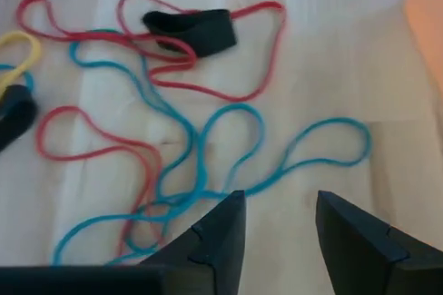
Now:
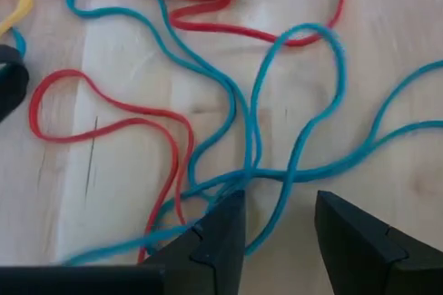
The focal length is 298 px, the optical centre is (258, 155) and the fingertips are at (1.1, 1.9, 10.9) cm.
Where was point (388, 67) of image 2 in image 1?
[295, 119]
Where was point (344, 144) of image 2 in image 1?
[263, 171]
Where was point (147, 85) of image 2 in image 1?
[129, 122]
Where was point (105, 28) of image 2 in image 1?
[99, 76]
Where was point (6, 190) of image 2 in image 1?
[15, 194]
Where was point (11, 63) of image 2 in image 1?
[26, 100]
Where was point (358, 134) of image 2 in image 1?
[272, 165]
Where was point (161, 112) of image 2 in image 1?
[138, 142]
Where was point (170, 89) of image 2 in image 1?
[146, 126]
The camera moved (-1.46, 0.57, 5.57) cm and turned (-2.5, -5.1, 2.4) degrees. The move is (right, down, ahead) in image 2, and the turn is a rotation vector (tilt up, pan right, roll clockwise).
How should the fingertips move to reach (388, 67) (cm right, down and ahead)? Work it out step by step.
Match in image 1: (295, 119)
Lens distortion: small
With the camera's turn undone = (295, 119) rotated by (2.5, 5.1, -2.4) degrees = (321, 103)
Parallax in x = 321 - 388 = -67 px
Pixels from centre = 321 - 258 = 63 px
Depth = (focal length * move right - pixels from centre * move ahead) / parallax = (298 * (-1.46) - 63 * 5.57) / (-67) = (-435.08 - 350.91) / (-67) = -785.99 / (-67) = 11.7 cm
Right of the camera = (x - centre x) * depth / focal length = (388 - 258) * 11.7 / 298 = 5.1 cm
Down from the camera = (y - centre y) * depth / focal length = (67 - 155) * 11.7 / 298 = -3.5 cm
Offset = (right, down, depth) - fingertips = (5.1, -3.5, 11.7) - (1.1, 1.9, 10.9) = (4.0, -5.4, 0.8) cm
Is that point where the fingertips would close? no
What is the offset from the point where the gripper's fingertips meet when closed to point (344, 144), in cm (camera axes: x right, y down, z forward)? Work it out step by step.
Match in image 1: (263, 171)
Lens distortion: small
With the camera's turn undone = (263, 171) rotated by (2.5, 5.1, -2.4) degrees = (290, 157)
Parallax in x = 290 - 344 = -54 px
Pixels from centre = 290 - 258 = 32 px
Depth = (focal length * move right - pixels from centre * move ahead) / parallax = (298 * (-1.46) - 32 * 5.57) / (-54) = (-435.08 - 178.24) / (-54) = -613.32 / (-54) = 11.4 cm
Right of the camera = (x - centre x) * depth / focal length = (344 - 258) * 11.4 / 298 = 3.3 cm
Down from the camera = (y - centre y) * depth / focal length = (144 - 155) * 11.4 / 298 = -0.4 cm
Offset = (right, down, depth) - fingertips = (3.3, -0.4, 11.4) - (1.1, 1.9, 10.9) = (2.2, -2.3, 0.5) cm
Is that point where the fingertips would close? no
